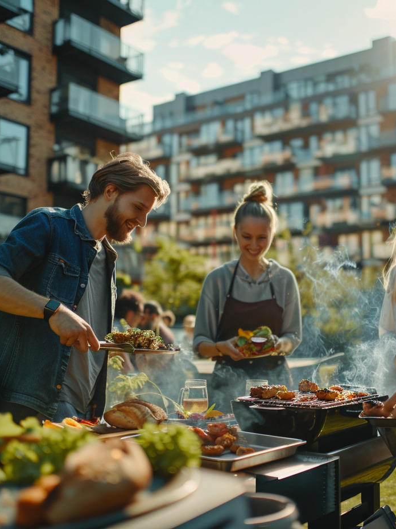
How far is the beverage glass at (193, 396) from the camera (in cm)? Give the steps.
Edges: (193, 379), (193, 412)
Physical span ≈ 17.5 cm
Span in the image = 412 - 379 = 33 px
Focal length ≈ 510 px
Distance = focal length × physical span / span in the image = 510 × 17.5 / 33 = 270.5 cm
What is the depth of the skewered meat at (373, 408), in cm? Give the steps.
Edges: (359, 416), (384, 416)
Physical span ≈ 9.7 cm
Span in the image = 384 - 359 = 25 px
Distance = focal length × physical span / span in the image = 510 × 9.7 / 25 = 197.9 cm
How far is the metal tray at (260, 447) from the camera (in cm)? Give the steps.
Edges: (202, 466), (304, 441)
Physical span ≈ 38.4 cm
Span in the image = √((304 - 202)² + (466 - 441)²) = 105 px
Distance = focal length × physical span / span in the image = 510 × 38.4 / 105 = 186.5 cm
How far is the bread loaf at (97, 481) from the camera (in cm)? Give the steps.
Edges: (45, 503), (152, 471)
Physical span ≈ 20.3 cm
Span in the image = √((152 - 45)² + (503 - 471)²) = 112 px
Distance = focal length × physical span / span in the image = 510 × 20.3 / 112 = 92.4 cm
